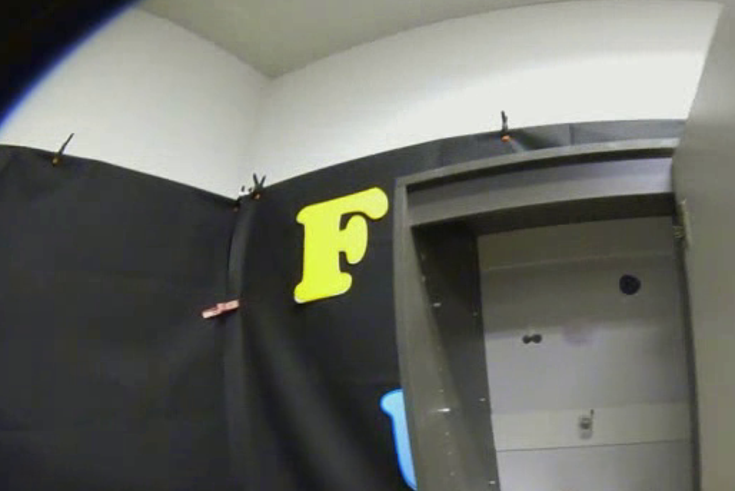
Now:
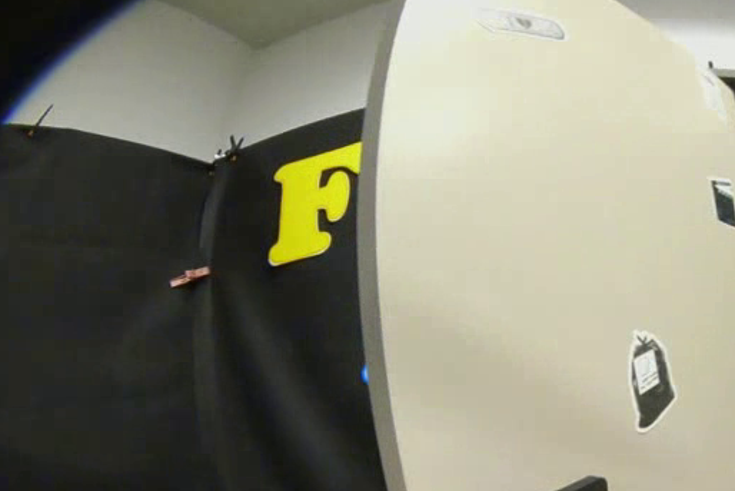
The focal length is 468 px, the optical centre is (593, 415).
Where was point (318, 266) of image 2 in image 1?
[338, 305]
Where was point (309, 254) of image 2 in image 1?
[331, 293]
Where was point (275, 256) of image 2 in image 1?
[299, 294]
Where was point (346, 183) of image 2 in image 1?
[365, 227]
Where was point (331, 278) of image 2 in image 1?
[349, 316]
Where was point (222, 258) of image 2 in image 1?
[249, 292]
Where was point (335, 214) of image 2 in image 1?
[355, 256]
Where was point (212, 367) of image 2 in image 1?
[242, 392]
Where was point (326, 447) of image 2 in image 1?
[347, 467]
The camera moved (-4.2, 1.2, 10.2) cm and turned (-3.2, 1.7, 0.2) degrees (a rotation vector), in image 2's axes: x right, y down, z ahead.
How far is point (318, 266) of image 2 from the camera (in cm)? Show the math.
In image 1: (338, 305)
Lens distortion: too large to triangulate
Depth by eye ~ 78.0 cm
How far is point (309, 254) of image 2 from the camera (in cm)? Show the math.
In image 1: (331, 293)
Lens distortion: too large to triangulate
Depth by eye ~ 77.3 cm
